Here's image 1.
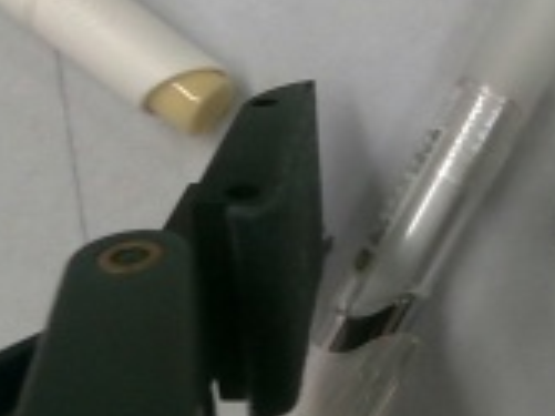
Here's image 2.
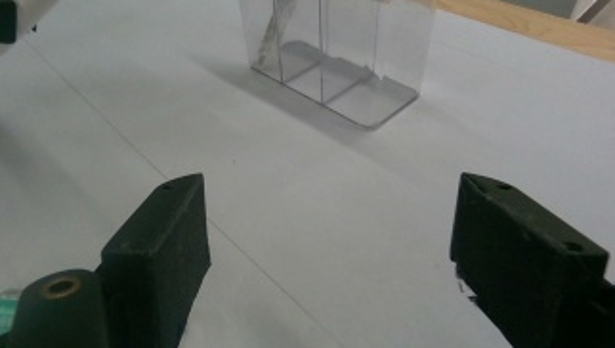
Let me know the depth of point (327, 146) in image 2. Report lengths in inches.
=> About 10.2 inches.
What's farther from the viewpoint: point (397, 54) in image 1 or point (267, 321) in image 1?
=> Point (397, 54) in image 1.
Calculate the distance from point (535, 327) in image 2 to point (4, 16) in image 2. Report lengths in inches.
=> About 8.6 inches.
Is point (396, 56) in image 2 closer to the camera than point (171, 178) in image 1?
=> No.
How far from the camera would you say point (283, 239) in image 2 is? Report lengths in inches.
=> About 8.3 inches.
